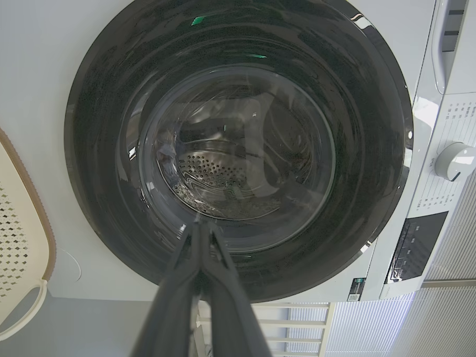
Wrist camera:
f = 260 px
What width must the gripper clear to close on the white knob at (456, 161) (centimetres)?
4.8
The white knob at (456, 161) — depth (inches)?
12.5
